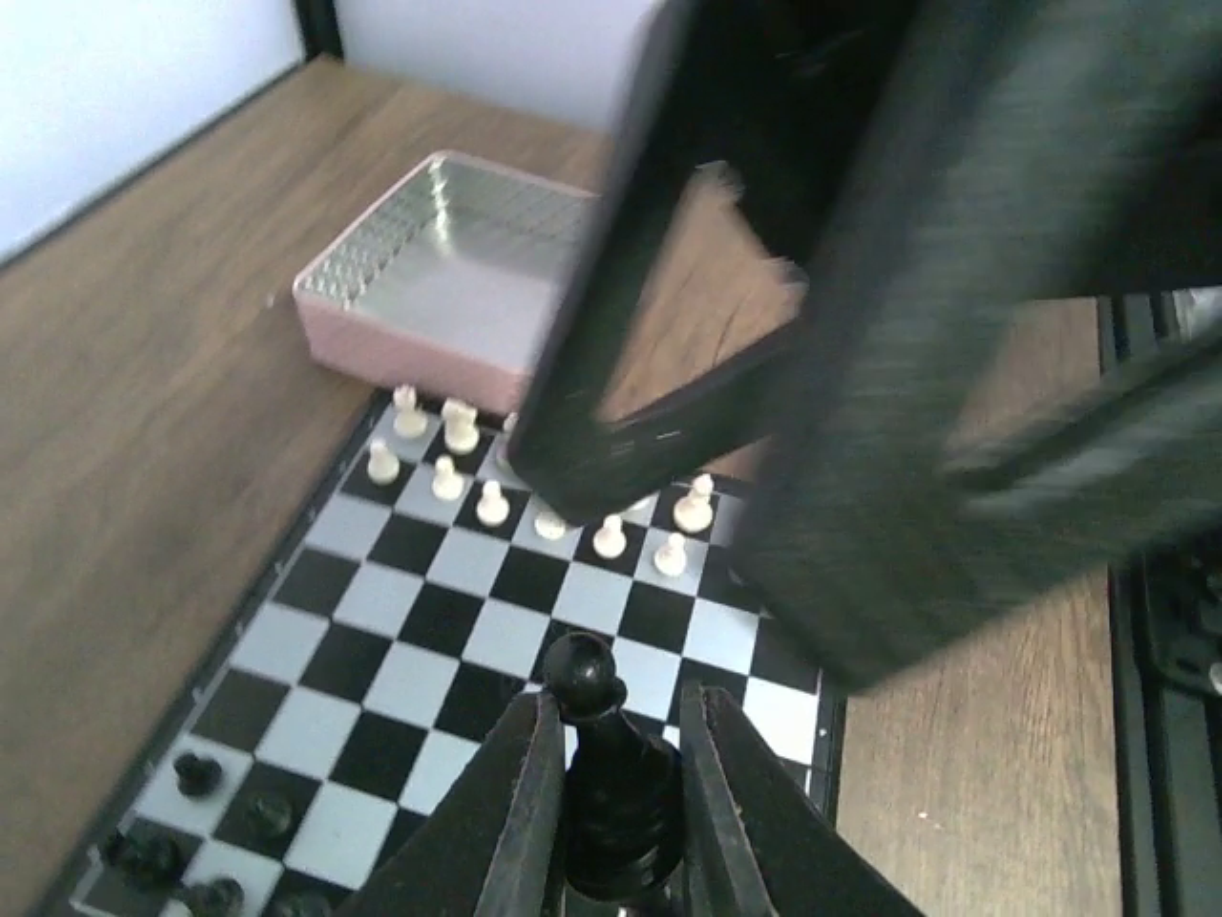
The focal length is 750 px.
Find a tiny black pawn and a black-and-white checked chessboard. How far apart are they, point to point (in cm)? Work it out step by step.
Tiny black pawn: at (270, 812), depth ≈ 28.7 cm
Black-and-white checked chessboard: at (396, 621), depth ≈ 34.1 cm
Difference across the image ≈ 7.1 cm
Depth difference = 34.1 - 28.7 = 5.4 cm
Distance = sqrt(difference across the image^2 + depth difference^2) = sqrt(7.1^2 + 5.4^2) = 8.9 cm
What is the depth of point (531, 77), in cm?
69.5
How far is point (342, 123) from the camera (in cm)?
62.8
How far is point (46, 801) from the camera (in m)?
0.299
